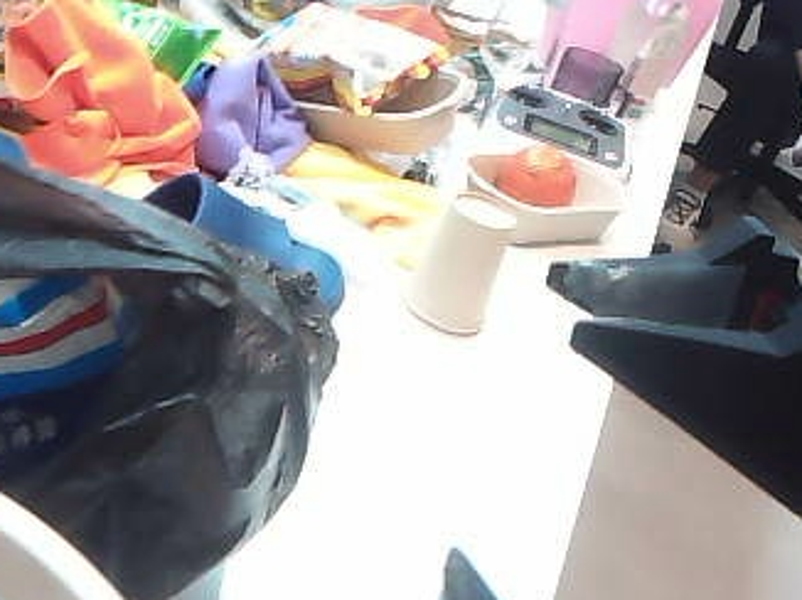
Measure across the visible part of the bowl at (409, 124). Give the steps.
Physical size ≈ 14.9 cm
Edge pixels: (313, 137), (462, 104)
Size in pixels = √((462 − 313)² + (137 − 104)²) = 153 px
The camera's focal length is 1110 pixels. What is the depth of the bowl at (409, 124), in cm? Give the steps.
Distance from the camera = focal length × physical size / size in pixels = 1110 × 14.9 / 153 = 108.1 cm
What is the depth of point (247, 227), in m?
0.842
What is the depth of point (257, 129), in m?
1.036
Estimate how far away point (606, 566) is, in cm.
190.3
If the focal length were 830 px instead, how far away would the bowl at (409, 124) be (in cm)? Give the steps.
Distance from the camera = focal length × physical size / size in pixels = 830 × 14.9 / 153 = 80.8 cm
